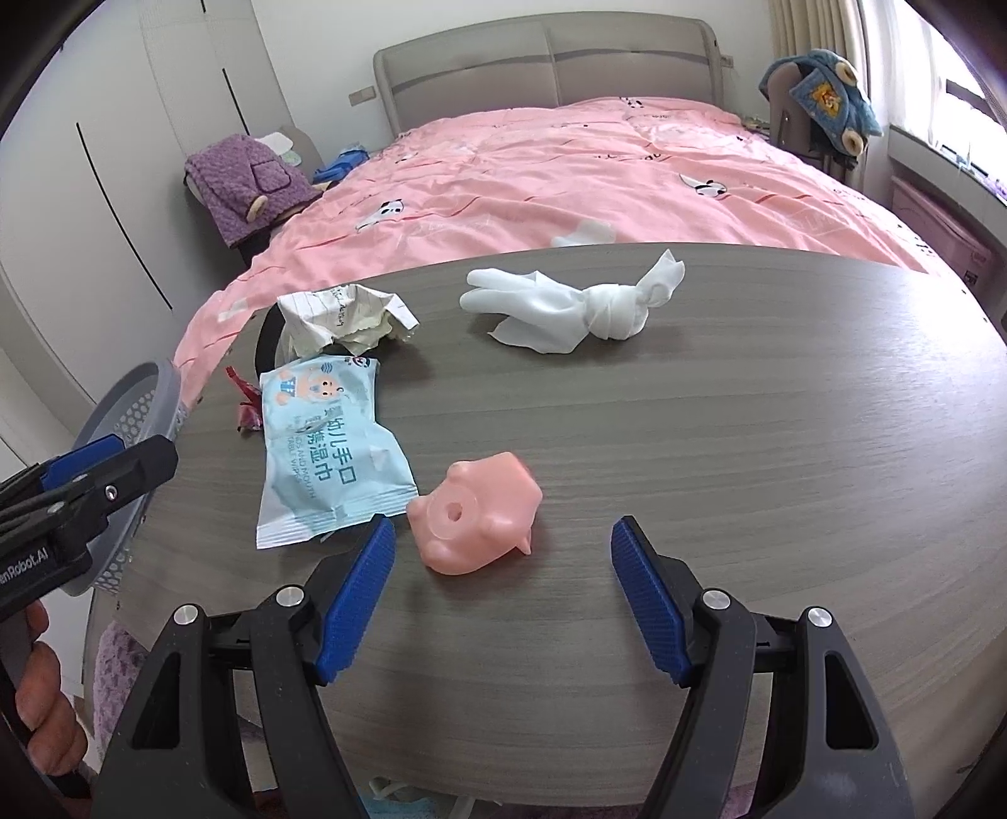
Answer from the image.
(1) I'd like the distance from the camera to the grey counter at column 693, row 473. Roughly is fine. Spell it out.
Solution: fourteen centimetres
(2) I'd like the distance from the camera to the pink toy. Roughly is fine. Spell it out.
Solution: eleven centimetres
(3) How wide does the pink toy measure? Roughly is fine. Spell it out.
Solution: four centimetres
